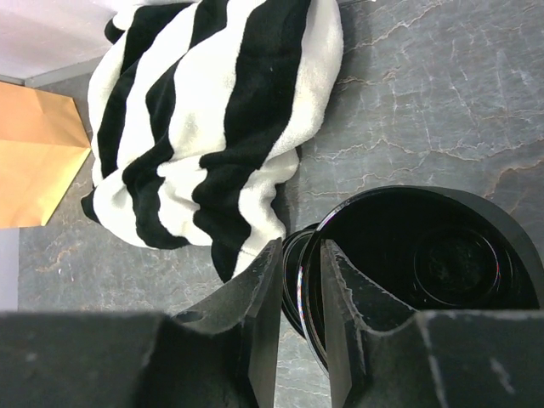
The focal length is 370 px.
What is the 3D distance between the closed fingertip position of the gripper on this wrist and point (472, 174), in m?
0.161

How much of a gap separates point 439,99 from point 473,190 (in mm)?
70

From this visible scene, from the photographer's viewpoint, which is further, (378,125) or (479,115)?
(378,125)

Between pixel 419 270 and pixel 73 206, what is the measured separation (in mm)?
581

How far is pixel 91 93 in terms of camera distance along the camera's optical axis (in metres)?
0.442

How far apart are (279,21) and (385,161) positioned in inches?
5.14

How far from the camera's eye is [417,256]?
0.200 m

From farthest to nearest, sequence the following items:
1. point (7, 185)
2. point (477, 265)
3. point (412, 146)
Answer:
point (7, 185) → point (412, 146) → point (477, 265)

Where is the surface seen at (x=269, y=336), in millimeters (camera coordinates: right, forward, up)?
(0, 94, -34)

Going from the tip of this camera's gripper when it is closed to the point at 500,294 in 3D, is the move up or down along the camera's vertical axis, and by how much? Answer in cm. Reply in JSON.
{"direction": "down", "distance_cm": 2.9}

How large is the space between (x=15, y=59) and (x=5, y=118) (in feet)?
0.520

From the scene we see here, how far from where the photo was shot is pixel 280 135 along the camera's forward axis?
29.1 centimetres

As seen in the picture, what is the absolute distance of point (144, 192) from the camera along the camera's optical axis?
0.398 metres

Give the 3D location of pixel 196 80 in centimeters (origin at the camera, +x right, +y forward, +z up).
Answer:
(-6.0, 30.7, 10.1)

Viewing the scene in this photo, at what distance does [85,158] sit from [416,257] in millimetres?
545

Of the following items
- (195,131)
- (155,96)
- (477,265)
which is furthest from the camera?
(155,96)

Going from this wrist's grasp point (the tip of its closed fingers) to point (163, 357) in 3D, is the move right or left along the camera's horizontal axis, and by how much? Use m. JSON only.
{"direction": "left", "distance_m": 0.022}

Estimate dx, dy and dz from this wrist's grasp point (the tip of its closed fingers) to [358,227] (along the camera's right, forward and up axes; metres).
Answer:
(0.026, 0.010, 0.007)

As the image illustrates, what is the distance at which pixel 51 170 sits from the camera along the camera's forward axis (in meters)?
0.580

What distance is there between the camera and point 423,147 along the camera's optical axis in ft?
0.861

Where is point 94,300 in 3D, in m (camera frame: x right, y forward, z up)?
(-0.264, 0.575, -0.145)

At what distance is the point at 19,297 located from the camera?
2.519ft

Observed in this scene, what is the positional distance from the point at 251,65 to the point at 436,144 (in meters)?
0.151

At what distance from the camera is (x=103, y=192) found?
41.5 centimetres

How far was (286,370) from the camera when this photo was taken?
34.3 centimetres

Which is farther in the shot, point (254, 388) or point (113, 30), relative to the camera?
point (113, 30)

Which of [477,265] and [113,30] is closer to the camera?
[477,265]
